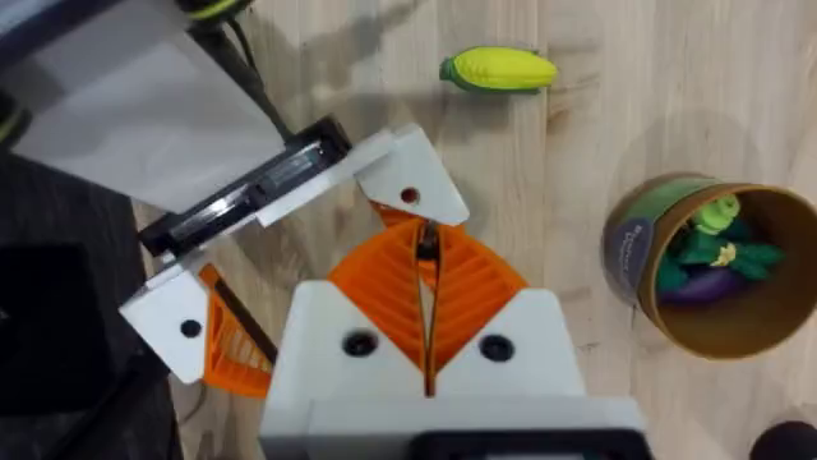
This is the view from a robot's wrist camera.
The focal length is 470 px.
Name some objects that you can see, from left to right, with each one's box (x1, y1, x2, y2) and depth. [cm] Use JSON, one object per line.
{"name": "yellow toy corn", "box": [439, 46, 557, 93], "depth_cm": 36.0}
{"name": "brown cylindrical container", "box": [604, 175, 817, 359], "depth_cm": 38.1}
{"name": "purple toy eggplant", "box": [660, 266, 748, 304], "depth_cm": 40.1}
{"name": "green toy vegetable", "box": [677, 231, 784, 280], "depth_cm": 37.5}
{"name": "green toy vegetable", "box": [692, 194, 740, 235], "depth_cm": 36.2}

